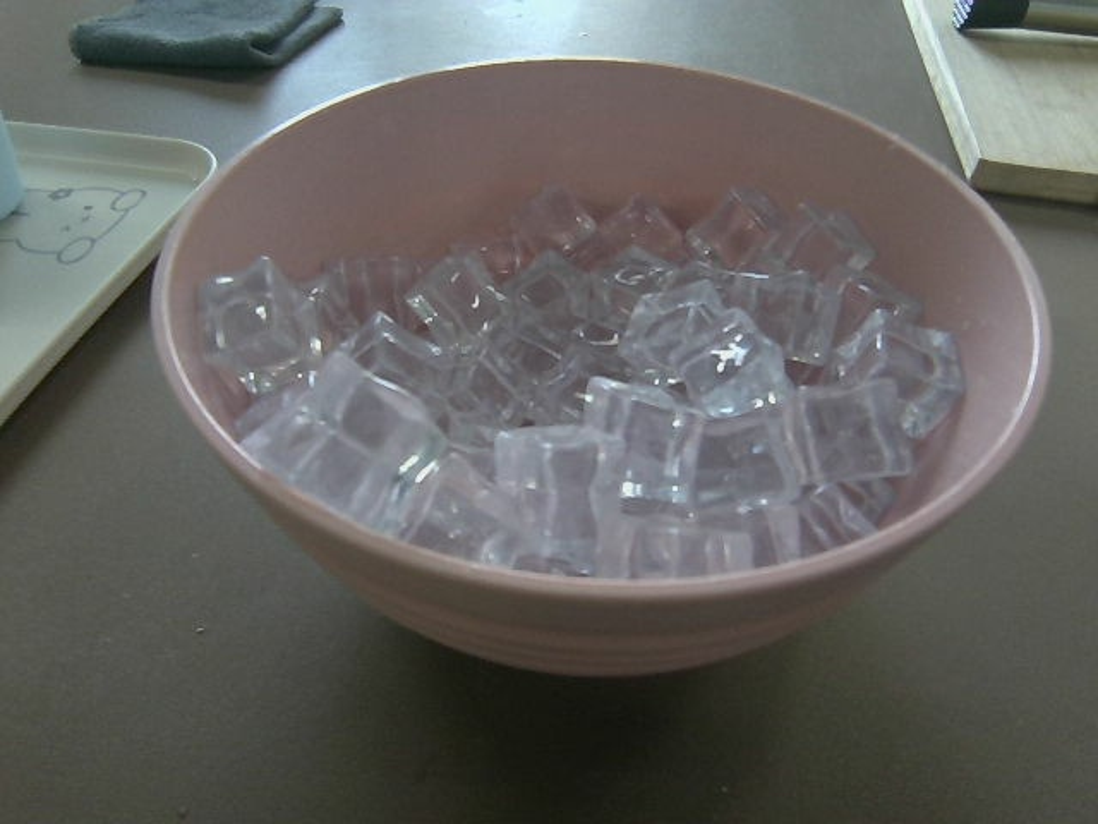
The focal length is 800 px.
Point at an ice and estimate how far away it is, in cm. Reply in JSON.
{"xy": [268, 352], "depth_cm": 18.7}
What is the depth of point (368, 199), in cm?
24.5
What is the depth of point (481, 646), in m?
0.155
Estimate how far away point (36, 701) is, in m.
0.208
